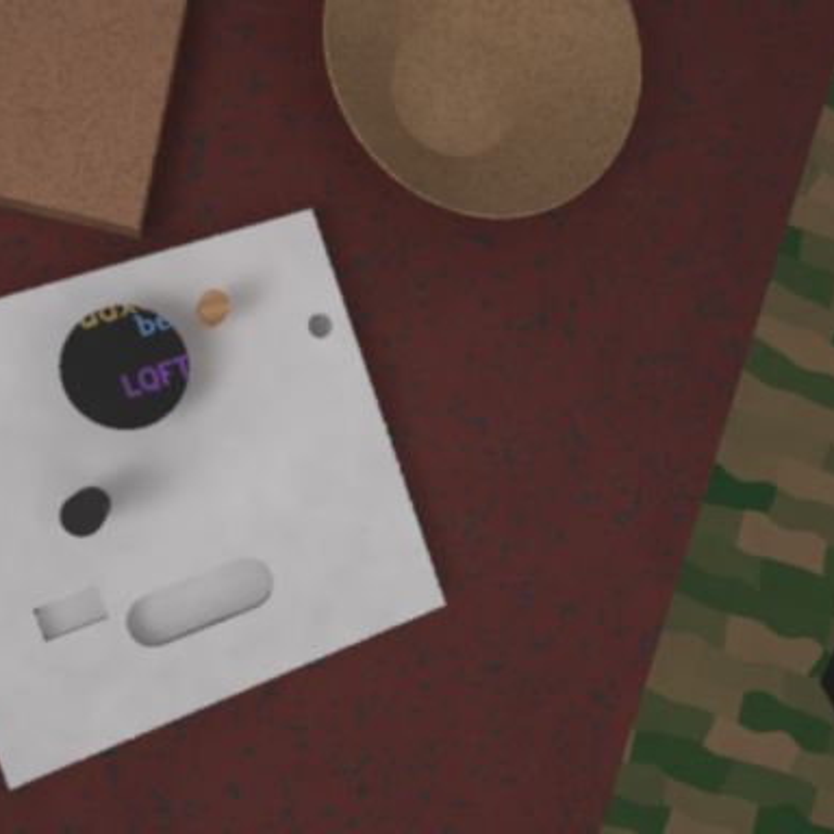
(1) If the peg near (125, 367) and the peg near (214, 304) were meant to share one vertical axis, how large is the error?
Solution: 47 mm
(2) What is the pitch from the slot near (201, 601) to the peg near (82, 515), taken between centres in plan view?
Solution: 68 mm
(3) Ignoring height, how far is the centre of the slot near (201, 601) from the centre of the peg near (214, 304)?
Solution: 135 mm
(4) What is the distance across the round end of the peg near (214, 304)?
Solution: 14 mm
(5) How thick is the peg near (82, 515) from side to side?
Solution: 18 mm
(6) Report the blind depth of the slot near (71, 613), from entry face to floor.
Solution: 5 mm
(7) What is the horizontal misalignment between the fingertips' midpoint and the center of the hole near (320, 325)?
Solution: 88 mm
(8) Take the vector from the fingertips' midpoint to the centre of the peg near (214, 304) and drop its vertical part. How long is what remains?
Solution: 77 mm
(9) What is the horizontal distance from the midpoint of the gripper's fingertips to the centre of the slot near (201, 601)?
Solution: 59 mm
